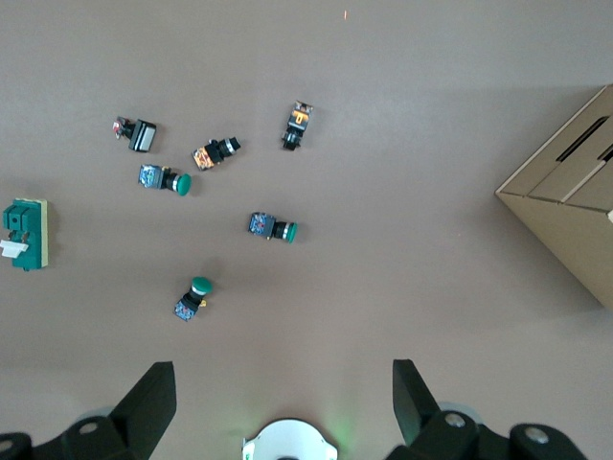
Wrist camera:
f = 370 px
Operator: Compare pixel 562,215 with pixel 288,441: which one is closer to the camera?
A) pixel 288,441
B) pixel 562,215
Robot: B
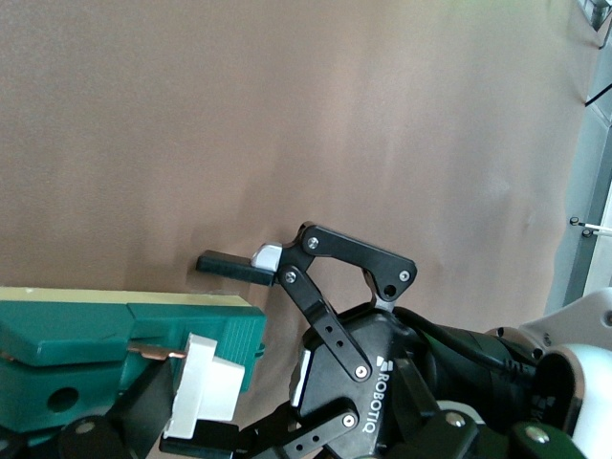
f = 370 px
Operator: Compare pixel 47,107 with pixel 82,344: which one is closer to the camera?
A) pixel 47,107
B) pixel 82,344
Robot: B
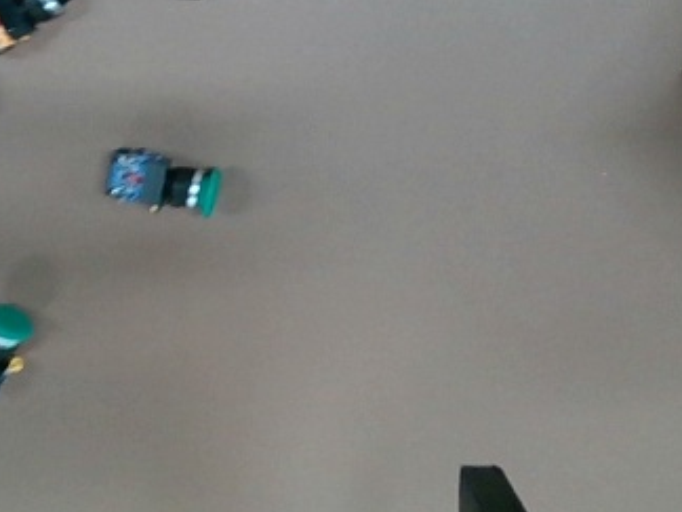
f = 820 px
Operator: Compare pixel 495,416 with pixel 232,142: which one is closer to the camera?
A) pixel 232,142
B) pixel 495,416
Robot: A
